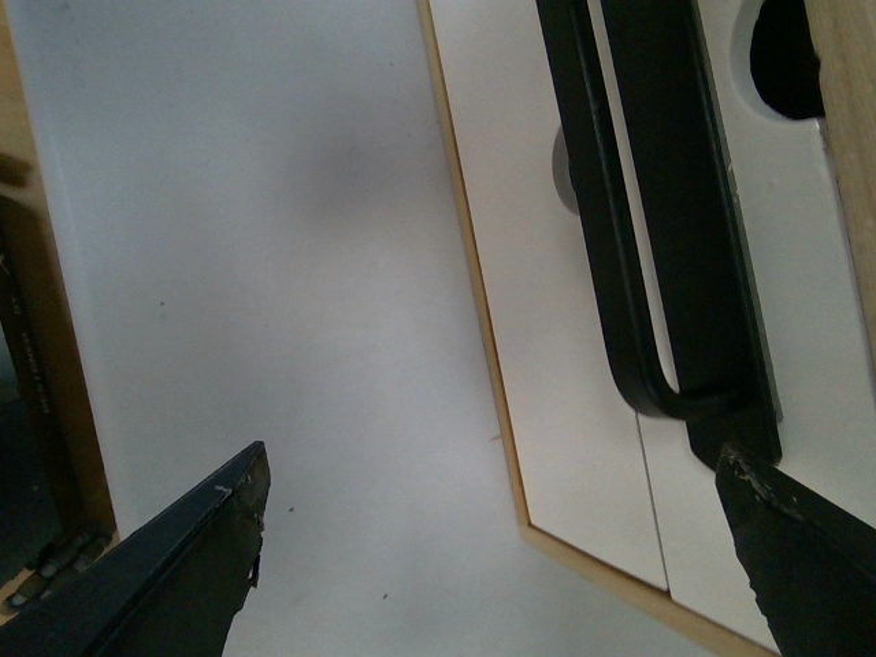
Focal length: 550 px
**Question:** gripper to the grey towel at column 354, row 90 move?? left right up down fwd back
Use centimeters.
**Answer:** no grey towel visible

**Question:** What would it take, sideways and vertically, for the arm to point at the handle at column 659, row 207 in centimeters?
**Answer:** 5.4 to the right / 2.4 up

